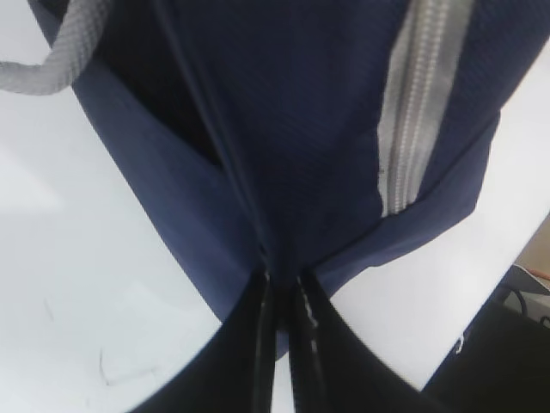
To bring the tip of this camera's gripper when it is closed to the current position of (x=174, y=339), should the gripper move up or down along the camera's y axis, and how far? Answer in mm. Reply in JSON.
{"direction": "down", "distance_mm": 58}

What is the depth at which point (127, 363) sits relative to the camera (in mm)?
257

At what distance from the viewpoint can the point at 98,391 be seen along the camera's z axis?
25.4 cm

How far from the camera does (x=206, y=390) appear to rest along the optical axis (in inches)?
2.59

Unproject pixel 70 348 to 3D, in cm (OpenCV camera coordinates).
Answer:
(-12.4, 9.5, 25.9)

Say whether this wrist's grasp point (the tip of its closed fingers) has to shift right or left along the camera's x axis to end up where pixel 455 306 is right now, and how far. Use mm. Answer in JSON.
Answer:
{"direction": "right", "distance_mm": 109}

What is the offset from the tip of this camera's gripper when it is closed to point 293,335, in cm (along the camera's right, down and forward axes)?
(0.2, 0.1, -2.3)

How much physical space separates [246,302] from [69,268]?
211 mm

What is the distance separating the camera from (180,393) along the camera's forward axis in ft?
0.21

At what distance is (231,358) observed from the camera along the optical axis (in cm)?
7.6

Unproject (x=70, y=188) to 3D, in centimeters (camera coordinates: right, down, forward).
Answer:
(-13.3, -0.3, 27.7)

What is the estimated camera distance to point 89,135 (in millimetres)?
283

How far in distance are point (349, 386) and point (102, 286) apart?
233mm

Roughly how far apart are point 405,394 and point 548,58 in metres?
0.31

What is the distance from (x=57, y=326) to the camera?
0.26 metres

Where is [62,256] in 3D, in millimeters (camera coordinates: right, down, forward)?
(-134, 40, 269)

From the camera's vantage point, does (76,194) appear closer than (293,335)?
No

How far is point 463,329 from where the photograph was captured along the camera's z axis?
0.26 meters

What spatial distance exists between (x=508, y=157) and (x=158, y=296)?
0.800ft

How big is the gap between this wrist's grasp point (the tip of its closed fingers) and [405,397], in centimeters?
5.9

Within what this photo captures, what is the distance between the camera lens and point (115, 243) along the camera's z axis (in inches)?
10.64

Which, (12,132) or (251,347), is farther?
(12,132)

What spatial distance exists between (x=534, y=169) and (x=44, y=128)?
0.33 metres

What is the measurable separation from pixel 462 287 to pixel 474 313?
1.7cm
